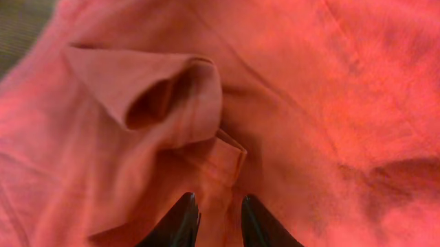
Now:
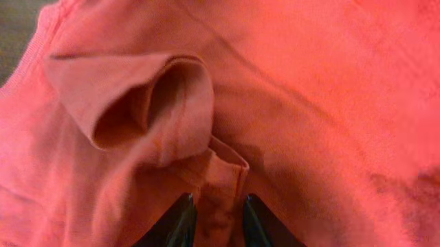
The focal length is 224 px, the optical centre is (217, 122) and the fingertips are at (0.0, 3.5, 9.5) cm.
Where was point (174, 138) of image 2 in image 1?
[189, 125]
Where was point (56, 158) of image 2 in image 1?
[75, 137]
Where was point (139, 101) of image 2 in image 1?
[160, 93]
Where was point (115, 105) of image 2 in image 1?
[140, 95]
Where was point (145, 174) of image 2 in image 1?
[161, 154]
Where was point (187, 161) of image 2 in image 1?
[194, 146]
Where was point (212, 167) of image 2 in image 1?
[216, 151]
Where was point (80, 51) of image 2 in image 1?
[99, 41]
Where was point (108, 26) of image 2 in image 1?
[125, 22]
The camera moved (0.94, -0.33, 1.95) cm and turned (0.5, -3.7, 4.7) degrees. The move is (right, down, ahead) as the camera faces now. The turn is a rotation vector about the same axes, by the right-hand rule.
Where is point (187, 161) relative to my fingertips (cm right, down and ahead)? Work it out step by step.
Match in image 1: (194, 146)
Lens distortion: small
Without the rotation = (194, 146) rotated by (-0.5, 3.7, -4.7) degrees = (211, 149)
Disparity in x = 211 - 187 = 24 px
Pixels from centre = 211 - 217 = -6 px
Depth = (focal length * move right - pixels from centre * move ahead) / disparity = (224 * 0.94 - (-6) * 1.95) / 24 = (210.56 - (-11.7)) / 24 = 222.26 / 24 = 9.3 cm
Right of the camera = (x - centre x) * depth / focal length = (187 - 217) * 9.3 / 224 = -1.2 cm
Down from the camera = (y - centre y) * depth / focal length = (161 - 122) * 9.3 / 224 = 1.6 cm
From the fingertips = (right, down, depth) - fingertips = (-1.2, 1.6, 9.3) - (0.0, 3.5, 9.5) = (-1.2, -1.9, -0.2) cm
Between the fingers? maybe
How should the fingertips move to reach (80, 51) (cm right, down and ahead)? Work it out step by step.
Match in image 1: (99, 41)
Lens distortion: small
Without the rotation = (99, 41) rotated by (-0.5, 3.7, -4.7) degrees = (111, 55)
Disparity in x = 111 - 80 = 31 px
Pixels from centre = 111 - 217 = -106 px
Depth = (focal length * move right - pixels from centre * move ahead) / disparity = (224 * 0.94 - (-106) * 1.95) / 31 = (210.56 - (-206.7)) / 31 = 417.26 / 31 = 13.5 cm
Right of the camera ~ -8.4 cm
Down from the camera ~ -4.4 cm
From the fingertips = (right, down, depth) - fingertips = (-8.4, -4.4, 13.5) - (0.0, 3.5, 9.5) = (-8.4, -7.9, 4.0) cm
Between the fingers? no
